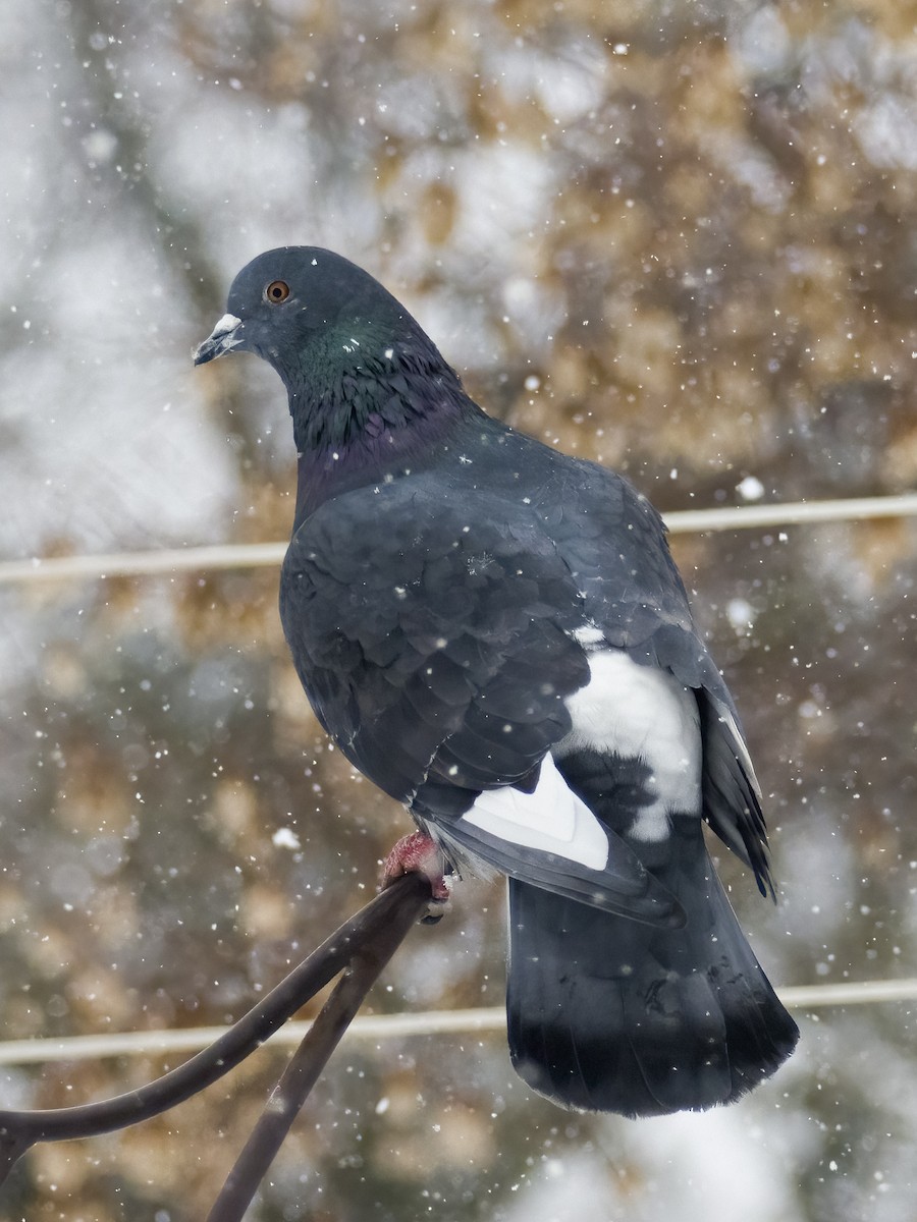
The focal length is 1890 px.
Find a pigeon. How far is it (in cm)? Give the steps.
Position in the image: (519, 692)
Opposite edges: (292, 246), (726, 1102)
Size in the image = √((726 − 292)² + (1102 − 246)²) = 960 px
Real size ≈ 30.0 cm
Distance from the camera = focal length × real size / size in the image = 1890 × 30.0 / 960 = 59.1 cm
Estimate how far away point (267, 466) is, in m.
0.832
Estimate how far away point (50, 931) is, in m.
0.855
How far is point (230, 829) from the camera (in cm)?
85.2
